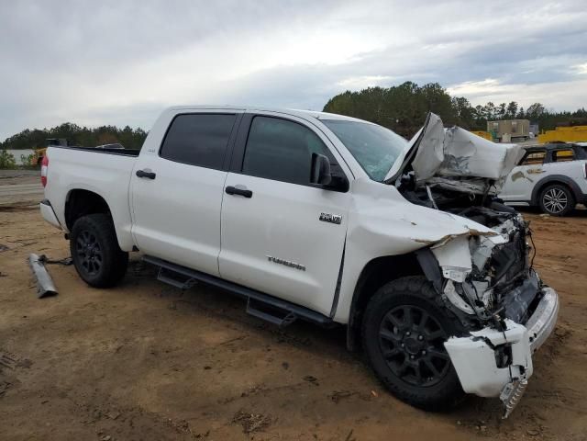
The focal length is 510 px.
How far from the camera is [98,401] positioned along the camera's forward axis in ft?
11.0

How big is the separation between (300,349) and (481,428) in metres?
1.54

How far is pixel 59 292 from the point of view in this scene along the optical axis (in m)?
5.51

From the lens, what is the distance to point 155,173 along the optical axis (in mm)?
4723

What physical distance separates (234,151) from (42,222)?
24.6 ft

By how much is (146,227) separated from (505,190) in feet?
30.5

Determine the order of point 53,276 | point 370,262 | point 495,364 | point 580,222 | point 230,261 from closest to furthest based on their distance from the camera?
point 495,364, point 370,262, point 230,261, point 53,276, point 580,222

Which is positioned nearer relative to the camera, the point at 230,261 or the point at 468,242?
the point at 468,242

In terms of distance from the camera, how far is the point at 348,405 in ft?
10.9

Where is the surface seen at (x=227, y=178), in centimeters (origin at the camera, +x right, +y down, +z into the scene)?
(-54, -35, 418)

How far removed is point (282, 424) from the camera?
123 inches

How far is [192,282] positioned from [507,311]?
273 cm

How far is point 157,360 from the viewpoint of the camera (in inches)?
155

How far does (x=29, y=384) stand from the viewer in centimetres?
359

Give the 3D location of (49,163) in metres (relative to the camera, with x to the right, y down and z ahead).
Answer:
(-2.80, -0.66, 5.79)

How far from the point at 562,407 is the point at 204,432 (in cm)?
229

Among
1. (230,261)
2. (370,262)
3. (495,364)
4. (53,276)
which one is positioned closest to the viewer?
(495,364)

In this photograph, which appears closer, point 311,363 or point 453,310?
point 453,310

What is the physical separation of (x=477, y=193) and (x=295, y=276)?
154 centimetres

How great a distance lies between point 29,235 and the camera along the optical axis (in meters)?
8.79

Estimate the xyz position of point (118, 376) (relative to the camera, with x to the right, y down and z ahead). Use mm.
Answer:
(-1280, 1139, 3701)

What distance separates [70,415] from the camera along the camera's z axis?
320 centimetres

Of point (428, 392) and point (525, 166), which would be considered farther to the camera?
point (525, 166)
